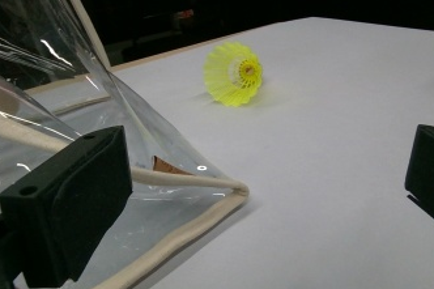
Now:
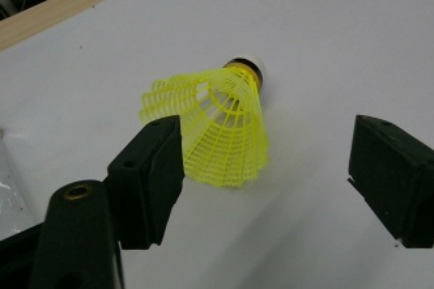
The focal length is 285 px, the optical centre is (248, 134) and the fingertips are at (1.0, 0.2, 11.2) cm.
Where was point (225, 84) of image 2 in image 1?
[239, 53]
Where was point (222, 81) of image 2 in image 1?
[238, 52]
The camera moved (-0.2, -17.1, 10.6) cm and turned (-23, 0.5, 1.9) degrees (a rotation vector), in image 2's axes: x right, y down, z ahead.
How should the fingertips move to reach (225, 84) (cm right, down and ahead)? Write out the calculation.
Same point in image 1: (239, 53)
Lens distortion: small
With the camera's turn undone = (239, 53) rotated by (23, -0.5, -1.9) degrees = (229, -95)
Disparity in y = -95 - 84 = -179 px
Pixels from centre = -95 - 134 = -229 px
Depth = (focal length * move down - pixels from centre * move ahead) / disparity = (285 * (-17.1) - (-229) * 10.6) / (-179) = (-4873.5 - (-2427.4)) / (-179) = -2446.1 / (-179) = 13.7 cm
Right of the camera = (x - centre x) * depth / focal length = (225 - 248) * 13.7 / 285 = -1.1 cm
Down from the camera = (y - centre y) * depth / focal length = (84 - 134) * 13.7 / 285 = -2.4 cm
From the fingertips = (right, down, depth) - fingertips = (-1.1, -2.4, 13.7) - (1.0, 0.2, 11.2) = (-2.1, -2.6, 2.5) cm
Between the fingers? no
